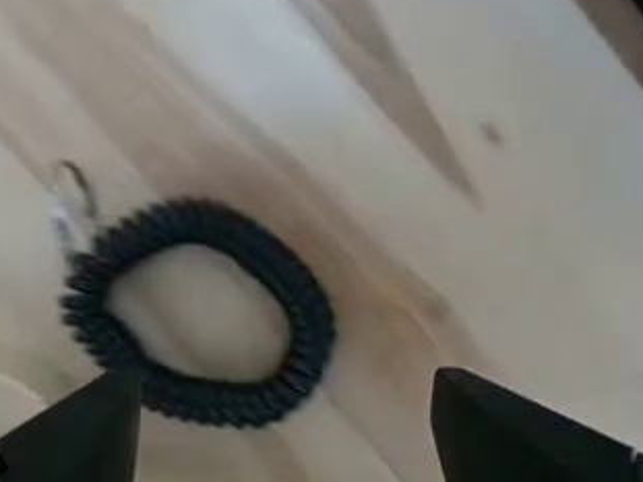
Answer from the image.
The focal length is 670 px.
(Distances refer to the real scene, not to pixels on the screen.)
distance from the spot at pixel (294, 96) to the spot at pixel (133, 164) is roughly 3.7 cm
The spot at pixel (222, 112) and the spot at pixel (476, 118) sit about 5.2 cm from each other.
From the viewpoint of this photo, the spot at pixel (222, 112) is 14.0 cm away.
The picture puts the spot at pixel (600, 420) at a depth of 15.0 cm.
